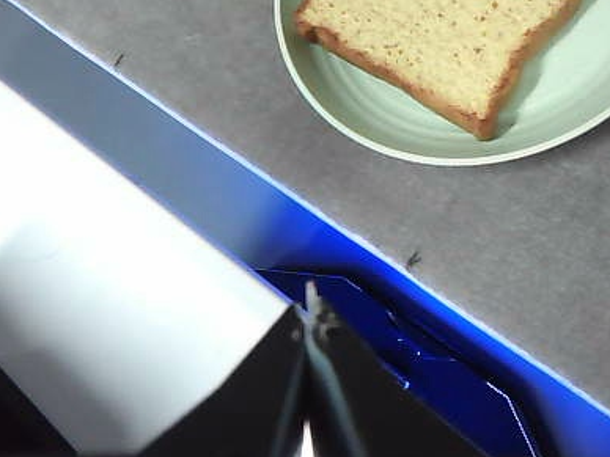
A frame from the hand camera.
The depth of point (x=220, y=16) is 400 mm.
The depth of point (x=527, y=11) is 316 mm.
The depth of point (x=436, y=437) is 86 mm.
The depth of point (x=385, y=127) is 339 mm.
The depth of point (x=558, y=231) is 314 mm.
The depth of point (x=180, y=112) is 397 mm.
